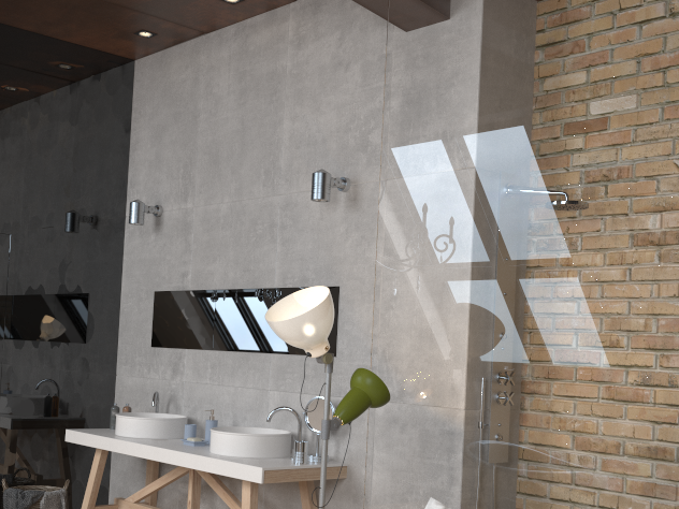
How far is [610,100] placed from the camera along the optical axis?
3.27m

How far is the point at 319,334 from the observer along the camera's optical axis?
3475 mm

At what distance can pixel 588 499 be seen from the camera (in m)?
3.15

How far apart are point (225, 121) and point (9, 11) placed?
59.5 inches

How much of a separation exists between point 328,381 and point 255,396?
199 centimetres

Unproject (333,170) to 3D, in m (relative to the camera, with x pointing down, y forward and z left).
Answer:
(-0.46, 5.23, 0.03)

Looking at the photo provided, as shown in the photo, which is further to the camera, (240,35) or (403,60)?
(240,35)

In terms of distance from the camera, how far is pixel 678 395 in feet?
9.72

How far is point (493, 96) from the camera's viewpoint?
12.0 feet

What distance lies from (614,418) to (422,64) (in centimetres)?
165

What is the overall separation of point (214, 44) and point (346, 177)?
1644 mm

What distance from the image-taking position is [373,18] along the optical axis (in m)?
5.12

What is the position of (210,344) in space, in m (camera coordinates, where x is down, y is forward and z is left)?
(0.56, 5.89, 0.80)

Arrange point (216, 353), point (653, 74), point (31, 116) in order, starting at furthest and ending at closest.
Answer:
point (31, 116)
point (216, 353)
point (653, 74)

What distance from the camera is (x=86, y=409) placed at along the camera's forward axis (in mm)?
6524

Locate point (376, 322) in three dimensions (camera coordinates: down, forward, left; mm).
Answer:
(285, 3966, -154)

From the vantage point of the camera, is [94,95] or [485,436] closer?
[485,436]

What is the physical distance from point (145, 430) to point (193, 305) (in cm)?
88

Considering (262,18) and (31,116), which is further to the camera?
(31,116)

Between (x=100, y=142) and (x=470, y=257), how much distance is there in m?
3.84

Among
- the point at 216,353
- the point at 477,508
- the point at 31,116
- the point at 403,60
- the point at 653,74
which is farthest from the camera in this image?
the point at 31,116

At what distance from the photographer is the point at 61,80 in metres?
6.53

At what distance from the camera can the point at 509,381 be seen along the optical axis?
344 centimetres
